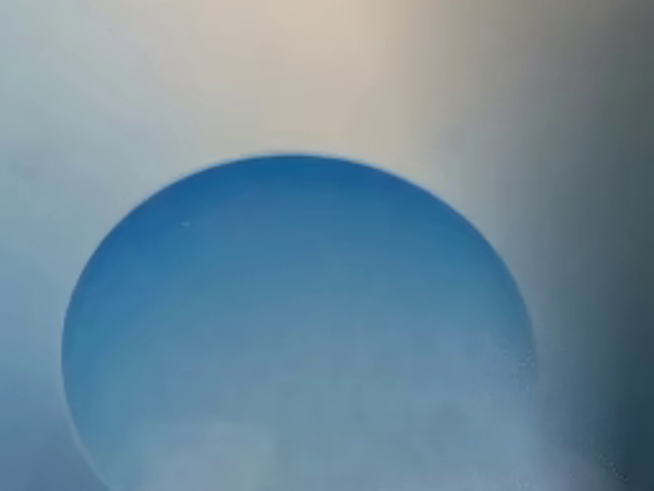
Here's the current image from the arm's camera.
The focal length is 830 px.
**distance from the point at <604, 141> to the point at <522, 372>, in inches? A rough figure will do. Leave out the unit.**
1

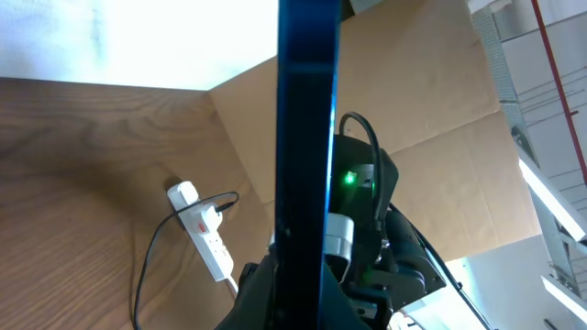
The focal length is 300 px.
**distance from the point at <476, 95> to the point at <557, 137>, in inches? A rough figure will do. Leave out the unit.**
103

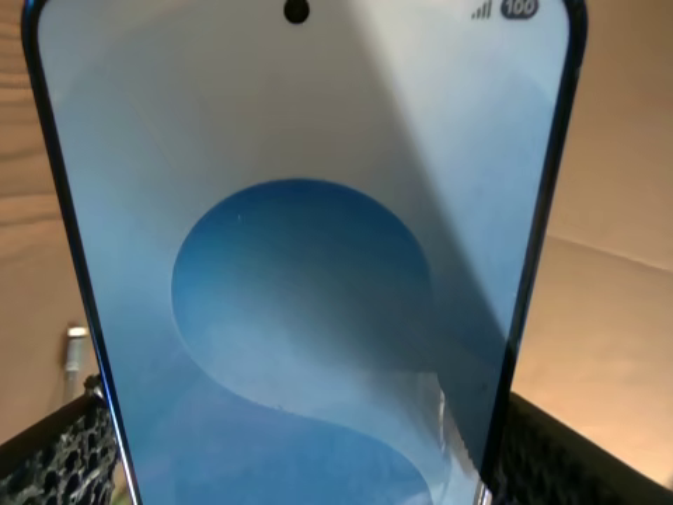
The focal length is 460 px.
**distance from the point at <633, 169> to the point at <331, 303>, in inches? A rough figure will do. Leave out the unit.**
33

